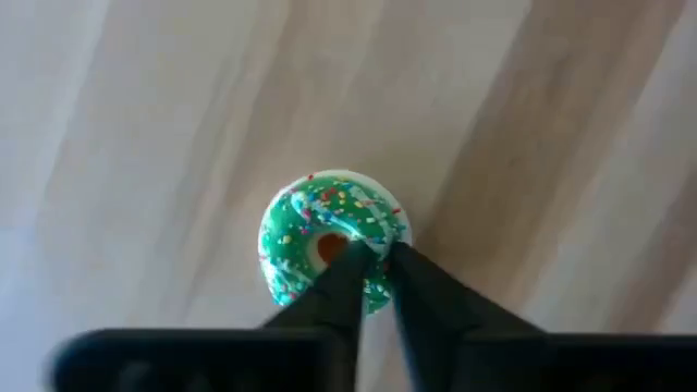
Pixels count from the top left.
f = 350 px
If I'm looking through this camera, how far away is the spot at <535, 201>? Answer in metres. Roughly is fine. About 0.12 metres.
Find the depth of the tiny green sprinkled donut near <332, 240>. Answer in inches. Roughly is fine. About 4 inches.
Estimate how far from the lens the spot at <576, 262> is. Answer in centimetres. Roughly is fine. About 13 centimetres.
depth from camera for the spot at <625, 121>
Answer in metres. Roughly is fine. About 0.12 metres.
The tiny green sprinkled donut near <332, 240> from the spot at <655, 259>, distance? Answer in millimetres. About 115 millimetres.
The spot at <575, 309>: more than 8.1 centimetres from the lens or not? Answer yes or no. Yes.
